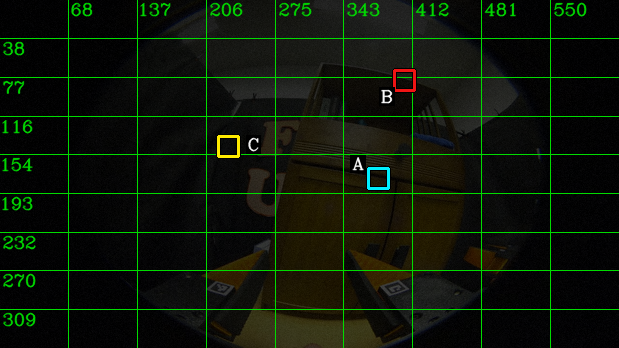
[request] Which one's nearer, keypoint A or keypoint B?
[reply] keypoint A
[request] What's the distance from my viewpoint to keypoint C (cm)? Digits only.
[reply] 99
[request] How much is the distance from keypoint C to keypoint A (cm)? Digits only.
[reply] 100
